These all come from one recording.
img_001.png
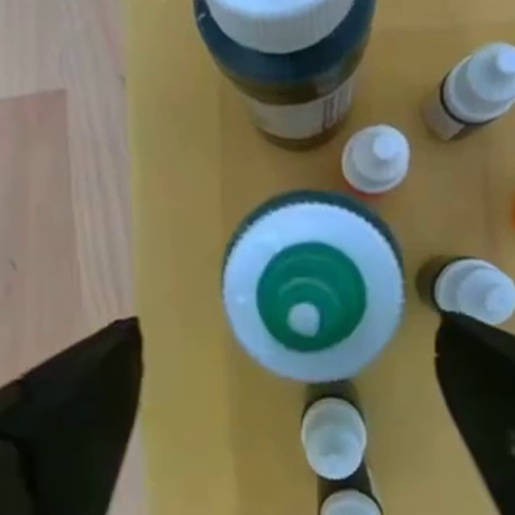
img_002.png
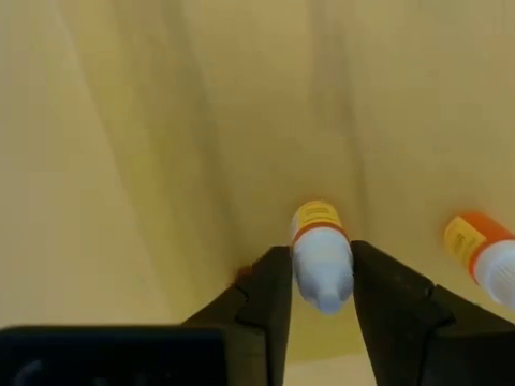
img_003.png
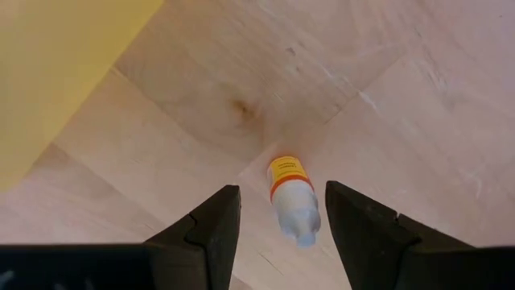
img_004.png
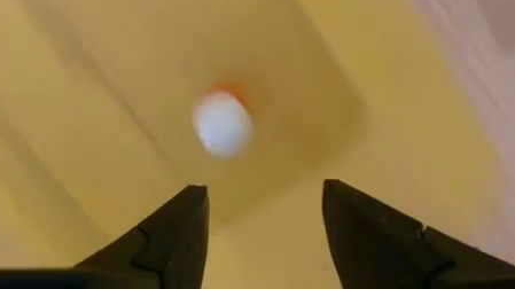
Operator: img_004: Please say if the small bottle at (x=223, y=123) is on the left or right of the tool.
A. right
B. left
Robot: B. left
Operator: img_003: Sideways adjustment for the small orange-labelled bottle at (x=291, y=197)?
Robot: 2 millimetres right
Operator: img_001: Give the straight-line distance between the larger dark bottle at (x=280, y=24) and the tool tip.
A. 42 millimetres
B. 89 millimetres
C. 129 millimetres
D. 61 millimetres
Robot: D. 61 millimetres
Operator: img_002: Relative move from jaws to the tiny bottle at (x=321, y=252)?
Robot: 2 millimetres left, then 8 millimetres up, then 14 millimetres back
